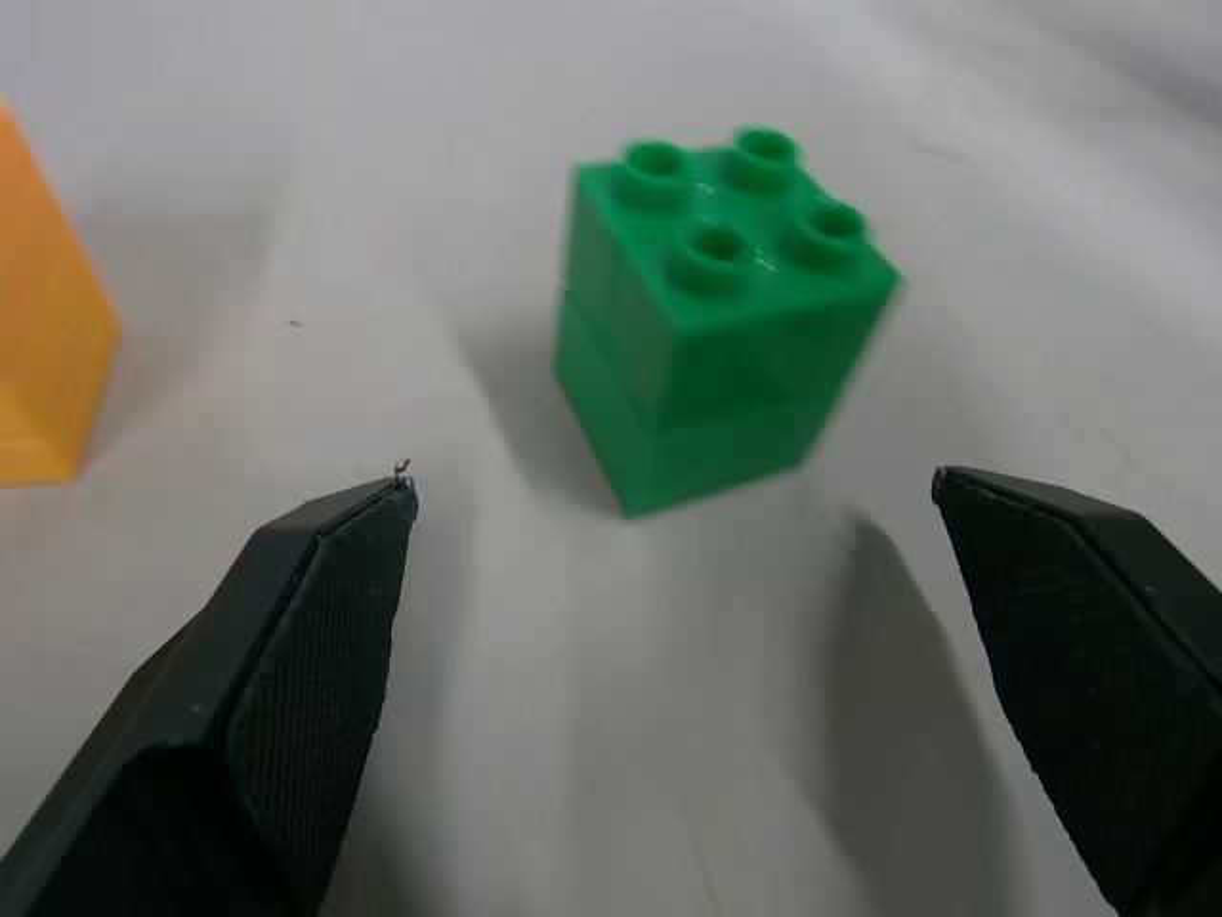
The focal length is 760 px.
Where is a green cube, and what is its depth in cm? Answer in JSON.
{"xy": [728, 291], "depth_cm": 8.4}
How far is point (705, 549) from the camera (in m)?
0.11
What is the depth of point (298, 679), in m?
0.06
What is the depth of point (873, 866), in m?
0.08
